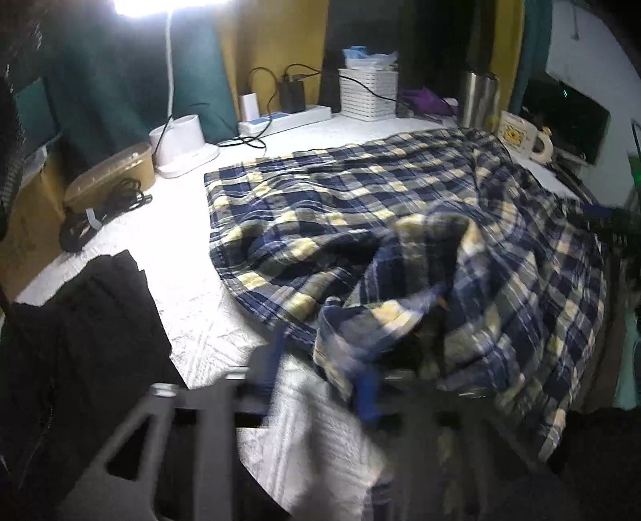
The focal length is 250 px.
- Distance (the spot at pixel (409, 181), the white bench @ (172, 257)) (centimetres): 25.7
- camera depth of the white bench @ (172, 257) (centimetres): 19.2
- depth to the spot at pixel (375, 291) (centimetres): 12.6
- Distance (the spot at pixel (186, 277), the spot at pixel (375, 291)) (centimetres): 14.6
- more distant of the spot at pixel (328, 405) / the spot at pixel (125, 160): spot at pixel (125, 160)
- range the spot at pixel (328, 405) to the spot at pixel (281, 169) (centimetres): 24.5
